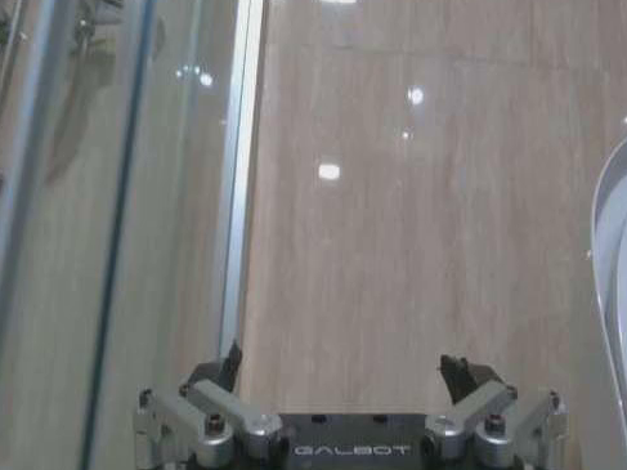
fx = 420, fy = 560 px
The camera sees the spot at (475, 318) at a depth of 53.7 centimeters.
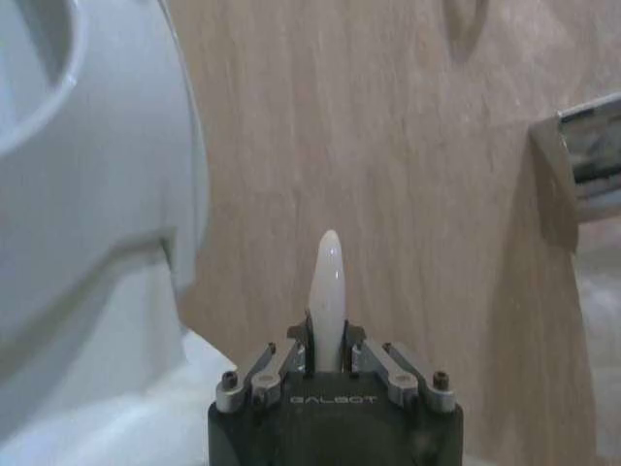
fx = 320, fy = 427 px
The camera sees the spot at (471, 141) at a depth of 41.4 centimeters.
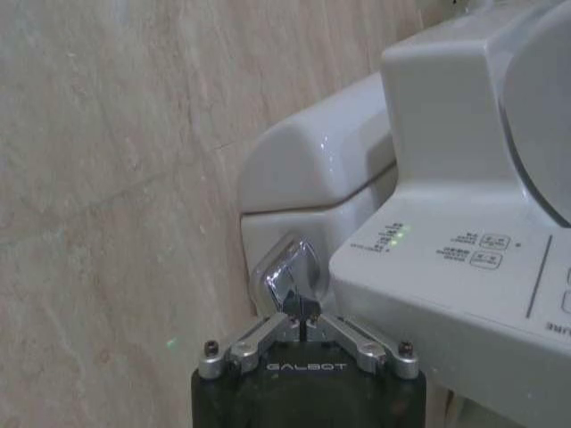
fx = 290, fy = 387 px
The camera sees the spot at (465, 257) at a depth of 16.8 centimeters.
